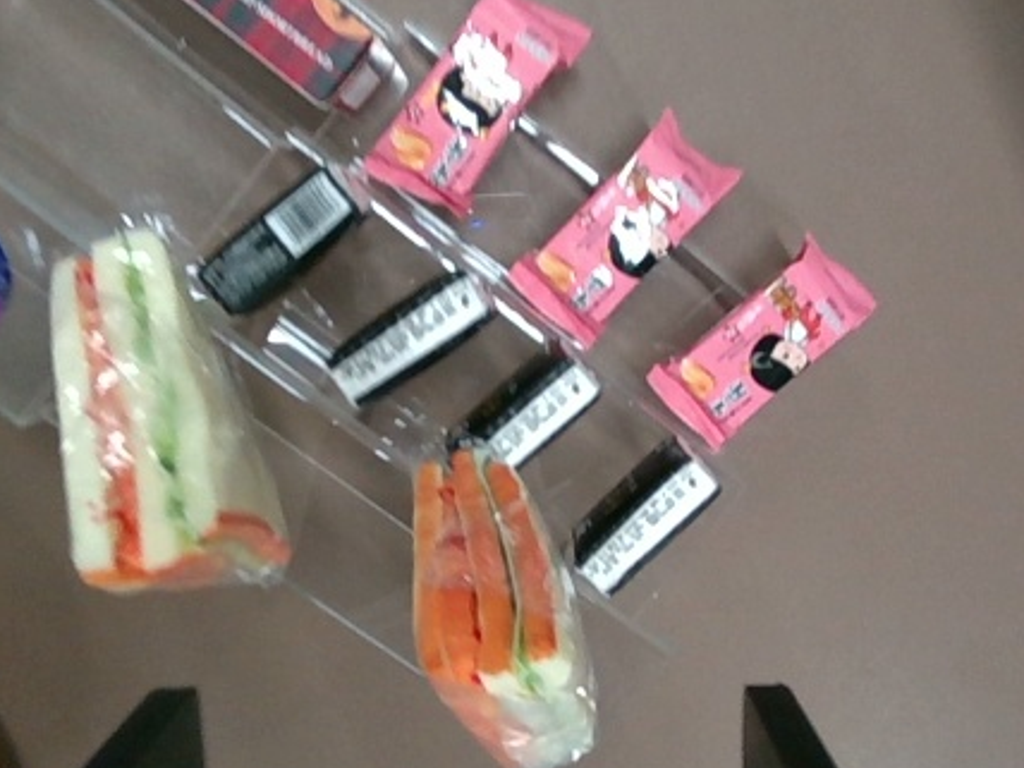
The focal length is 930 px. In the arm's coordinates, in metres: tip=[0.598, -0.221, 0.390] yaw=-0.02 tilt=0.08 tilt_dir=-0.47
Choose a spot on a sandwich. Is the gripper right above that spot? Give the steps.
Sandwich: pixel (171, 486)
Spot straight below the gripper: (478, 399)
Error right in the picture ≈ -0.100 m
Error up in the picture ≈ -0.002 m
Picture right, in the arm's axes = (cos(yaw), sin(yaw)) = (cos(-0.02), sin(-0.02)) = (1.000, -0.020)
Picture up, in the arm's axes = (-sin(yaw), cos(yaw)) = (0.020, 1.000)
Move = error right × picture right + error up × picture up = -0.100 × (1.000, -0.020) + (-0.002) × (0.020, 1.000) = (-0.100, 0.000) m
Goal = tip + move = (0.598, -0.221) + (-0.100, 0.000) = (0.498, -0.221) m
Distance to move = √((-0.100)² + 0.000²) = 0.100 m
Lined up (within 0.02 m)? 0.100 ≥ 0.02, so no
